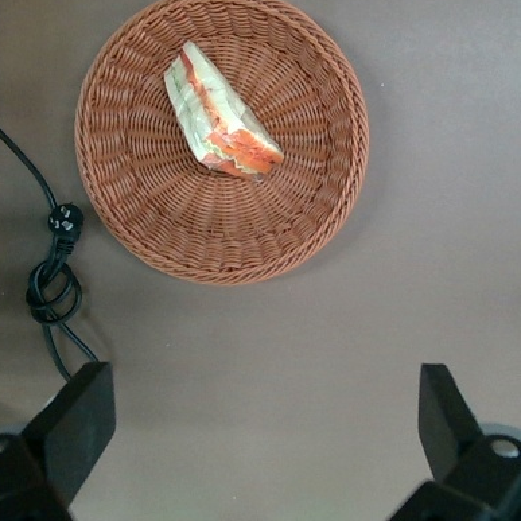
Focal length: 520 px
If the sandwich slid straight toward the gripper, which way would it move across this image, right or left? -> right
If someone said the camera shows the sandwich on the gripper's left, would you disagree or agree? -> agree
